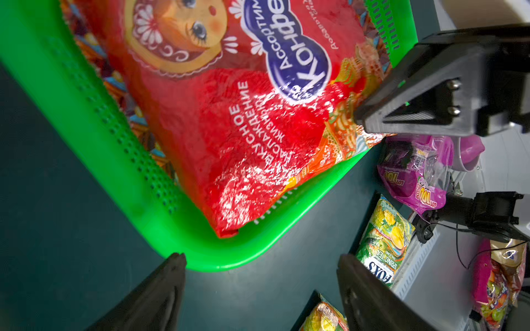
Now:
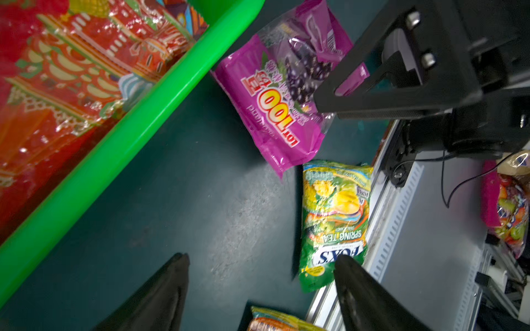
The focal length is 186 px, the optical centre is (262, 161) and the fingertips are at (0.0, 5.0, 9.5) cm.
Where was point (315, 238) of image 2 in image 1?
[372, 248]
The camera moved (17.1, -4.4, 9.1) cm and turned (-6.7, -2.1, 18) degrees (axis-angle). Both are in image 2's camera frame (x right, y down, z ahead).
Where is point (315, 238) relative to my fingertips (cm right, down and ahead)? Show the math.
Match in image 1: (372, 248)
Lens distortion: small
Without the rotation = (372, 248) rotated by (6.7, 2.1, -18) degrees = (395, 187)
Disparity in x = 395 - 315 = 80 px
Pixels from centre = 395 - 262 = 133 px
Depth = (focal length * move right - pixels from centre * move ahead) / disparity = (186 * 17.1 - 133 * 9.1) / 80 = (3180.6 - 1210.3) / 80 = 1970.3 / 80 = 24.6 cm
Right of the camera ≈ 7.1 cm
Down from the camera ≈ 9.7 cm
From the fingertips = (right, down, depth) - fingertips = (7.1, 9.7, 24.6) - (0.0, 5.0, 9.5) = (7.1, 4.7, 15.1) cm
Between the fingers? no
